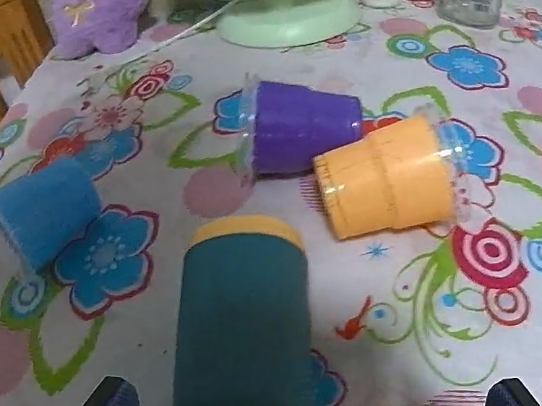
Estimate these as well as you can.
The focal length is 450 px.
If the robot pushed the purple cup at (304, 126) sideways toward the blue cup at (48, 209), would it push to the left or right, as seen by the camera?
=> left
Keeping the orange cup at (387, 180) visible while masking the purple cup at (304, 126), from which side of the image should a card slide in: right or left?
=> left
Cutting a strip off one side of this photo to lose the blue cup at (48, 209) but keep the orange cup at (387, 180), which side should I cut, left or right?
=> left
